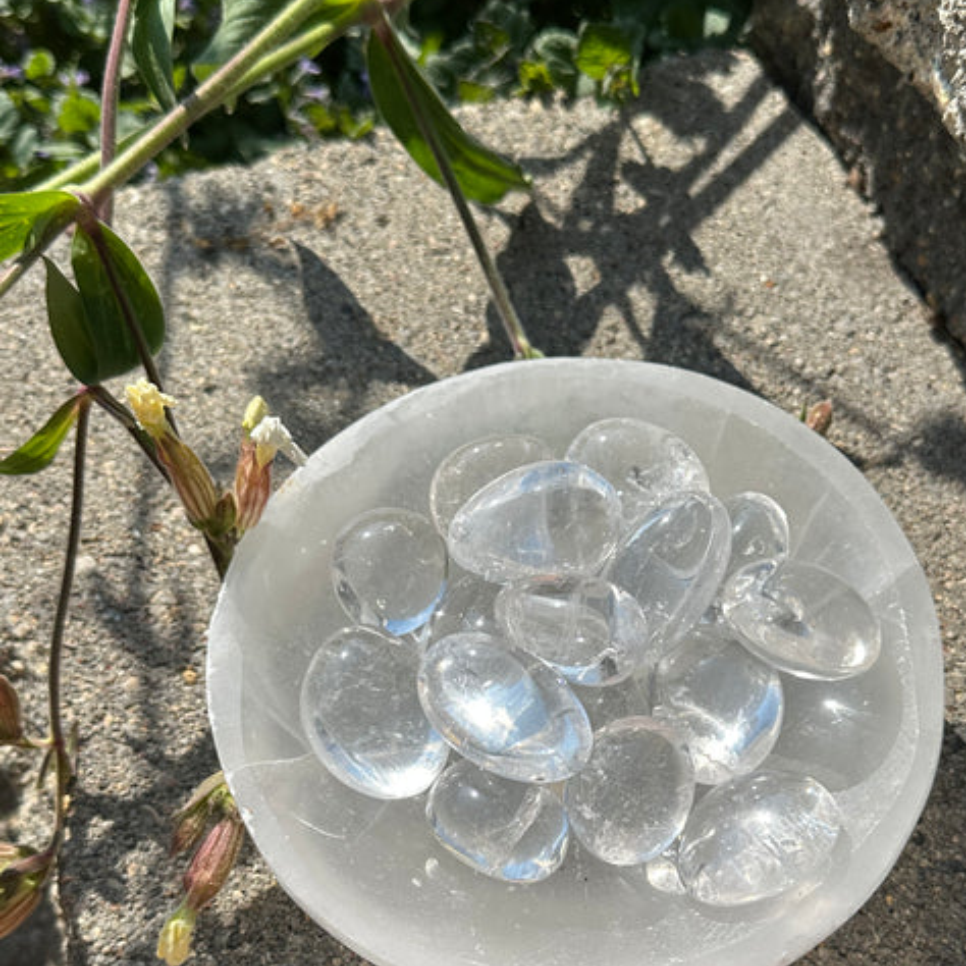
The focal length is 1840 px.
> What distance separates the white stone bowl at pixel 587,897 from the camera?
Its depth is about 0.319 meters.
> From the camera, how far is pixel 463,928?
It's 0.310 meters away.
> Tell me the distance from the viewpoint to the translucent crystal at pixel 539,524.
About 0.320 meters from the camera.
